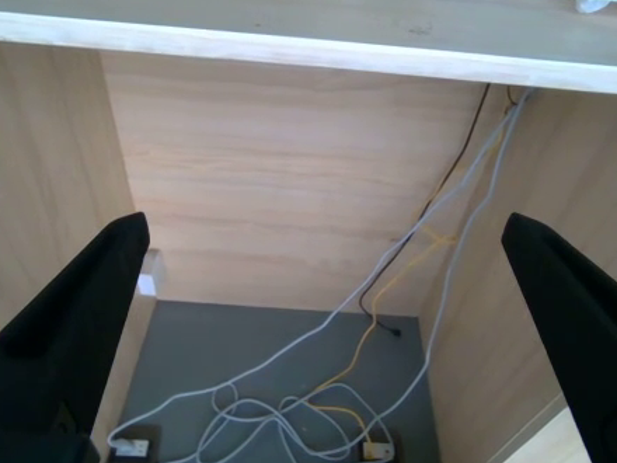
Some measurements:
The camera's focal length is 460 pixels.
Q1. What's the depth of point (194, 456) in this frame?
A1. 1.049 metres

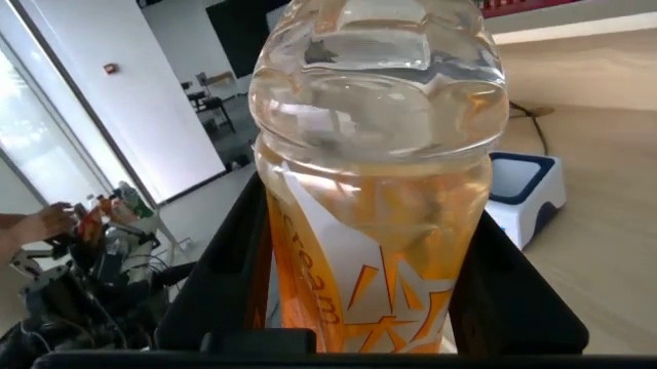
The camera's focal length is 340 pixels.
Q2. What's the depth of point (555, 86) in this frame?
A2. 0.665 metres

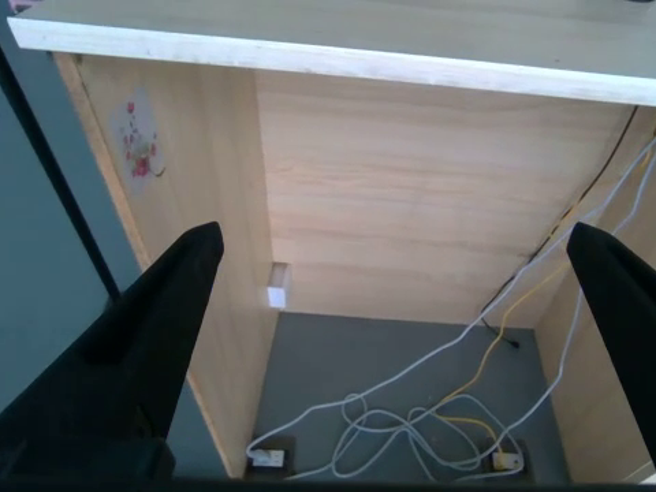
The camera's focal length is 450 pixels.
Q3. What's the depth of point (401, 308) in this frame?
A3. 1.271 metres

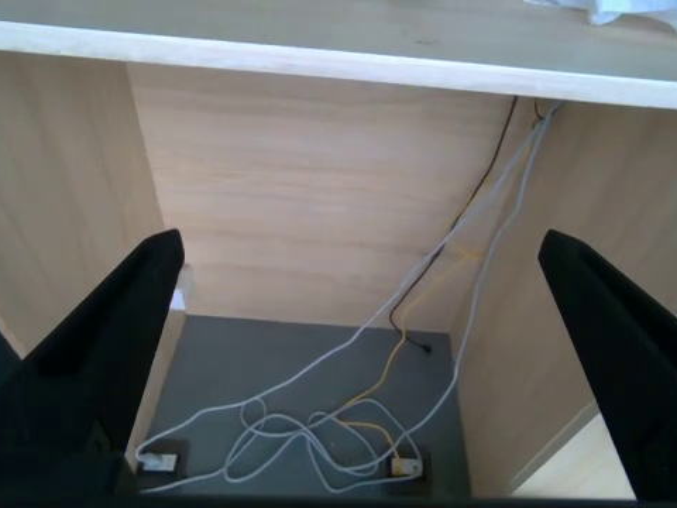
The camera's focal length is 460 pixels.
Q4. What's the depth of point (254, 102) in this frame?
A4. 0.862 metres

